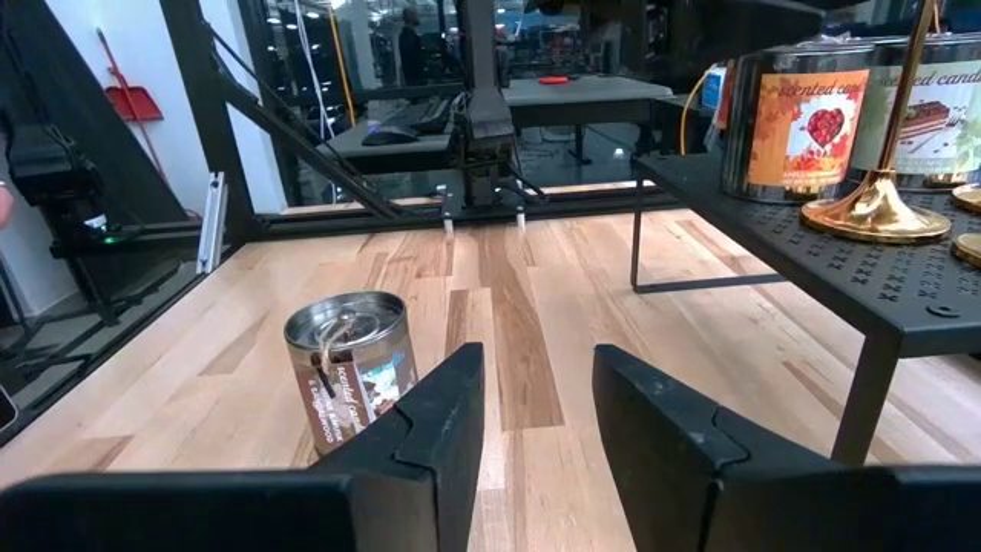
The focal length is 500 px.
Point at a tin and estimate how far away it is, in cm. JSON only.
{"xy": [348, 344], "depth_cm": 28.6}
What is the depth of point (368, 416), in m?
0.30
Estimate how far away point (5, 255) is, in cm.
296.6
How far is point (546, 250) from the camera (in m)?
0.67
